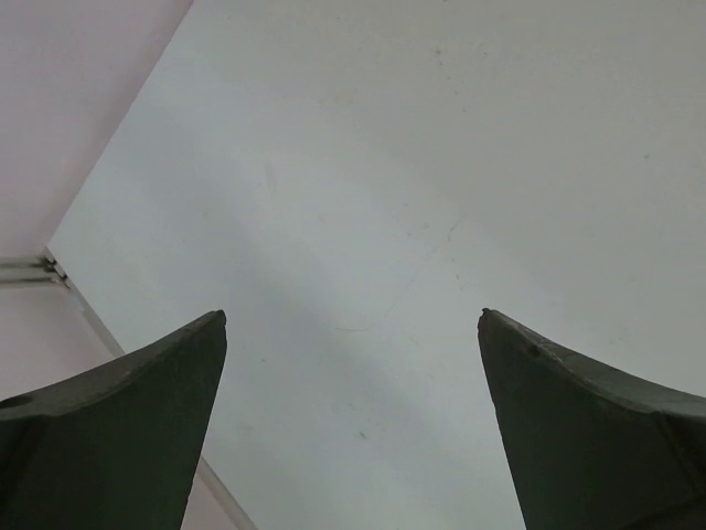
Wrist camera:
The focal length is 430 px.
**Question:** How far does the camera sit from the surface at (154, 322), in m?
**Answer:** ~0.507 m

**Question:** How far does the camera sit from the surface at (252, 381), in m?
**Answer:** ~0.459 m

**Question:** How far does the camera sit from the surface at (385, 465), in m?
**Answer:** ~0.407 m

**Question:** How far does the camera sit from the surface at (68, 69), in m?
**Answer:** ~0.446 m

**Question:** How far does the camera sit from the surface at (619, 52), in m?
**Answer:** ~0.333 m

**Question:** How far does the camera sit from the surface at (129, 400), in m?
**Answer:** ~0.087 m

